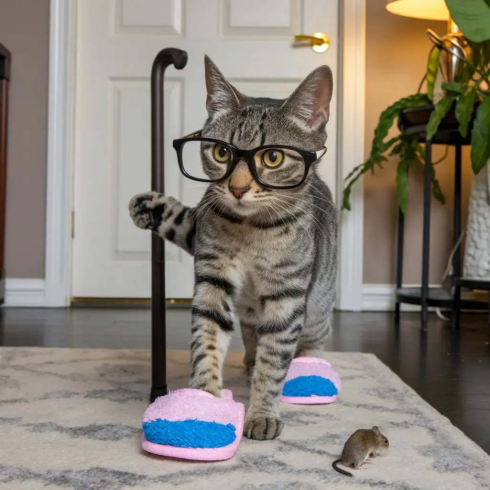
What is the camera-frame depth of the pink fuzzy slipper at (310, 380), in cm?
139.0
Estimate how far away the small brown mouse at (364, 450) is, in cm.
100.7
